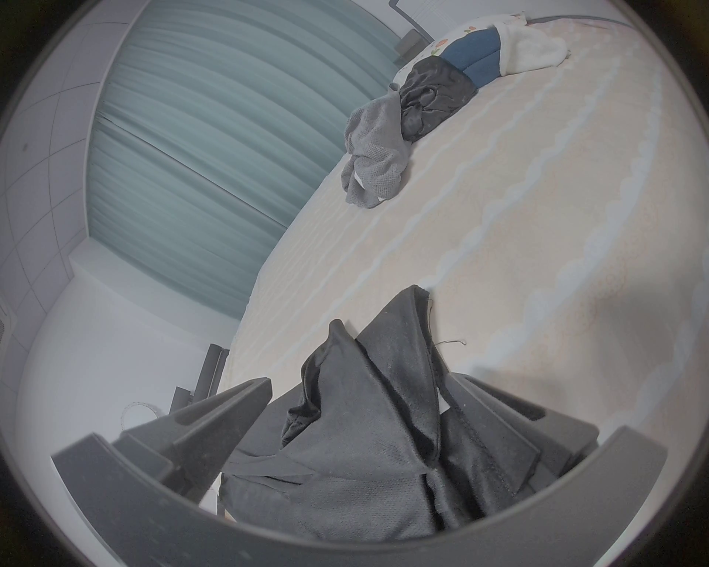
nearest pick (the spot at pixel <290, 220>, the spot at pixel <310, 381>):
The spot at pixel <310, 381>.
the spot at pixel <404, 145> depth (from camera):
0.30 meters.
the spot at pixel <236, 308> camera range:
2.21 meters.
